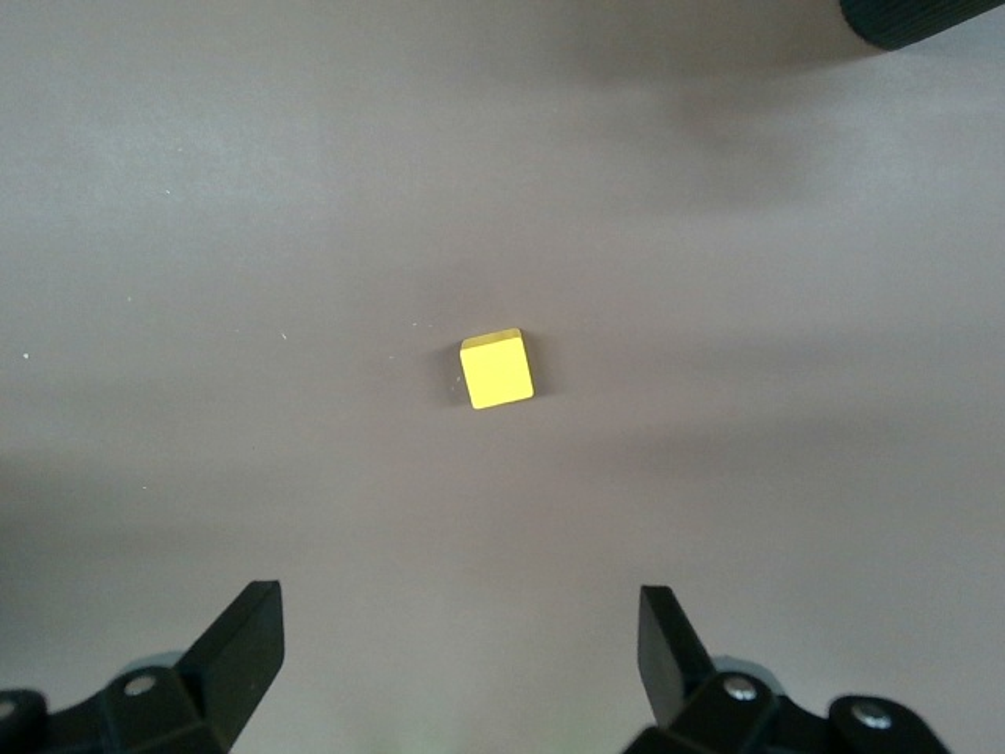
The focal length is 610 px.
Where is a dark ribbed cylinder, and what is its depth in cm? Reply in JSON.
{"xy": [891, 24], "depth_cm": 43.0}
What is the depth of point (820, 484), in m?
0.557
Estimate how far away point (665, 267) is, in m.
0.505
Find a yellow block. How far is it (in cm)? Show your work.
Location: (493, 360)
Edges: (488, 335), (504, 402)
Apparent span = √((504 - 488)² + (402 - 335)²) = 69 px
Actual span ≈ 5.4 cm
Depth = focal length · actual span / apparent span = 610 · 5.4 / 69 = 47.7 cm
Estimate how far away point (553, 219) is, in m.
0.494
